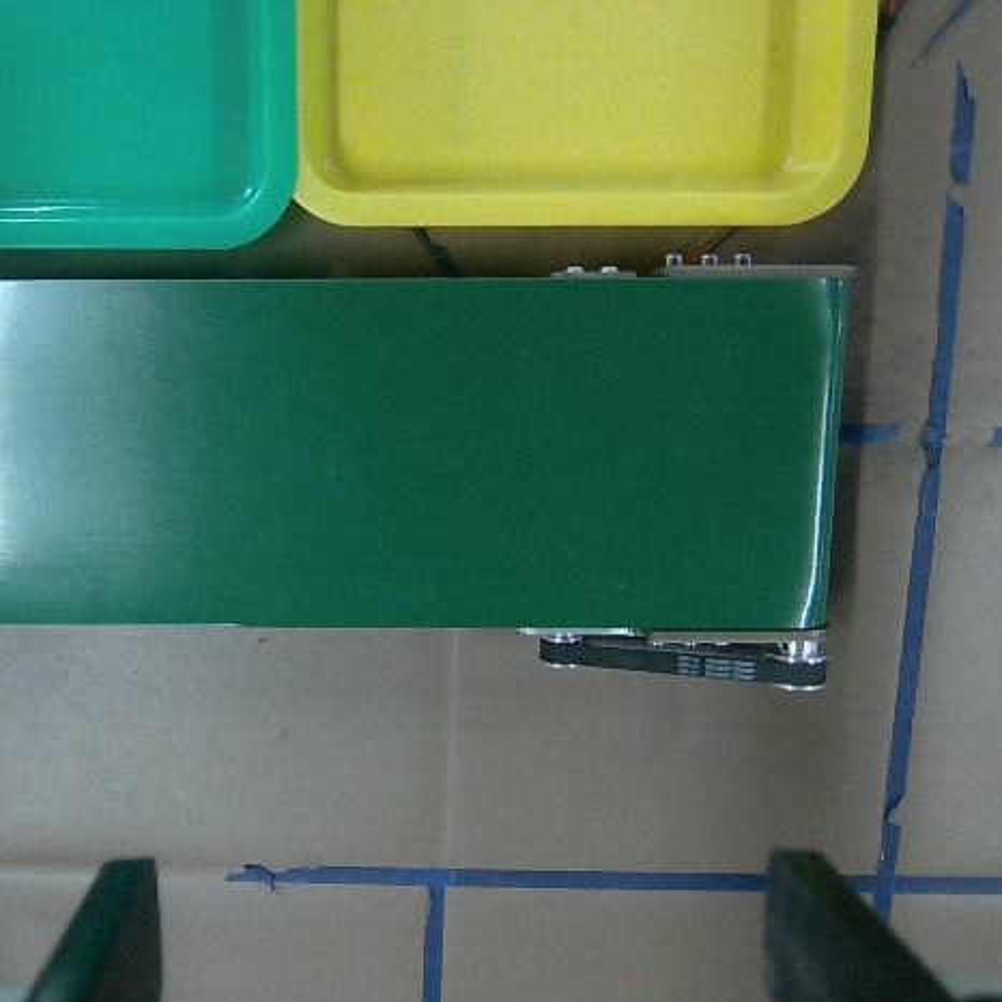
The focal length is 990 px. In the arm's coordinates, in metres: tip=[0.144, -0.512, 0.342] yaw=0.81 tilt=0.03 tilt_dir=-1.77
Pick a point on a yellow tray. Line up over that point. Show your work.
Yellow tray: pixel (452, 112)
Spot straight below the gripper: (426, 584)
Error right in the picture ≈ 0.016 m
Error up in the picture ≈ 0.213 m
Picture right, in the arm's axes = (cos(yaw), sin(yaw)) = (cos(0.81), sin(0.81)) = (0.689, 0.724)
Picture up, in the arm's axes = (-sin(yaw), cos(yaw)) = (-0.724, 0.689)
Move = error right × picture right + error up × picture up = 0.016 × (0.689, 0.724) + 0.213 × (-0.724, 0.689) = (-0.143, 0.158) m
Goal = tip + move = (0.144, -0.512) + (-0.143, 0.158) = (0.001, -0.354) m
Distance to move = √((-0.143)² + 0.158²) = 0.213 m
Lined up to begin with (within 0.02 m)? 0.213 ≥ 0.02, so no
